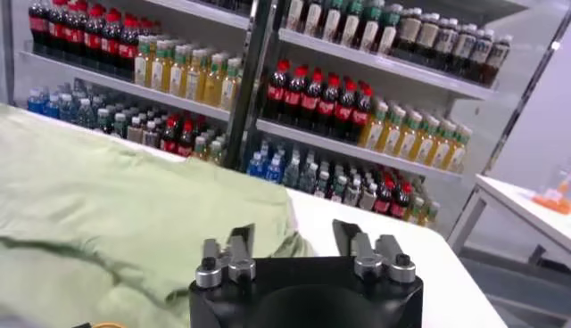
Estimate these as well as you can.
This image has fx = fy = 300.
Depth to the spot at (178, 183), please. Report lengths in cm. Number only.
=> 43.2
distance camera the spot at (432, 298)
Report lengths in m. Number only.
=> 0.354
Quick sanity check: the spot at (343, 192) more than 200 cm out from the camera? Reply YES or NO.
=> NO
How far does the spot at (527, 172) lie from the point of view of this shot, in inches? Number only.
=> 70.0
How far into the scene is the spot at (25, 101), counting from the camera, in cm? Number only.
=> 129.2
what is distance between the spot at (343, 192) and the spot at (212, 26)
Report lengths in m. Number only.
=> 0.991
